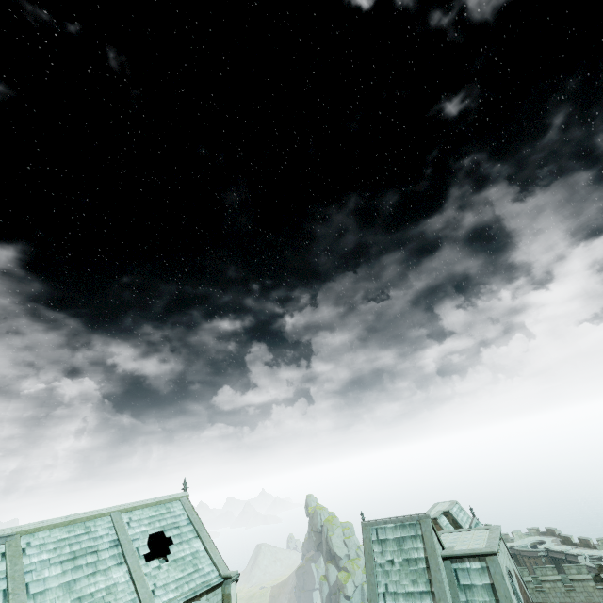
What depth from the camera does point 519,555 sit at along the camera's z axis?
59625 millimetres

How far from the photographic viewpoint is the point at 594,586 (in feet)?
103

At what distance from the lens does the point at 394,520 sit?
76.3 feet

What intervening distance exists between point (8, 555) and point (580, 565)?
176ft

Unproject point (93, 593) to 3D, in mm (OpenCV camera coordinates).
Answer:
(-11919, 16729, 17297)

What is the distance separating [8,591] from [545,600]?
48.5 metres

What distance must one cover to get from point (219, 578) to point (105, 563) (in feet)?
25.4

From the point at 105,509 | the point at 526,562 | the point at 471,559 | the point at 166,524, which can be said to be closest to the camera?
the point at 471,559

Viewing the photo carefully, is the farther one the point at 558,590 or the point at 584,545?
the point at 584,545

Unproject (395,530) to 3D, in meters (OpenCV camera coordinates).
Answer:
(7.11, 17.41, 22.88)

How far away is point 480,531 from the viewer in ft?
79.9

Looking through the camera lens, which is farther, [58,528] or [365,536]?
[365,536]

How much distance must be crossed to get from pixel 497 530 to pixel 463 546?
3.77 metres

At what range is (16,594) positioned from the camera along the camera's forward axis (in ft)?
50.5

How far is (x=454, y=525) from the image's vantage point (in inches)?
1556

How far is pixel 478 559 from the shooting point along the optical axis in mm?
20250

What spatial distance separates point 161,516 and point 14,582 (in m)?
9.38

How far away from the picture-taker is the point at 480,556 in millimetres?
20109

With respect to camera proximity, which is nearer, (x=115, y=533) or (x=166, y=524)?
(x=115, y=533)

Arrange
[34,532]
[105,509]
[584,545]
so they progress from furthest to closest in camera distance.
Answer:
[584,545], [105,509], [34,532]

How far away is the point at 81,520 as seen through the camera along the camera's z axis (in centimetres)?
2047

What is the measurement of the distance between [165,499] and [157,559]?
384 centimetres

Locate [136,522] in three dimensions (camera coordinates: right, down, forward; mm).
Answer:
(-12314, 16454, 22453)
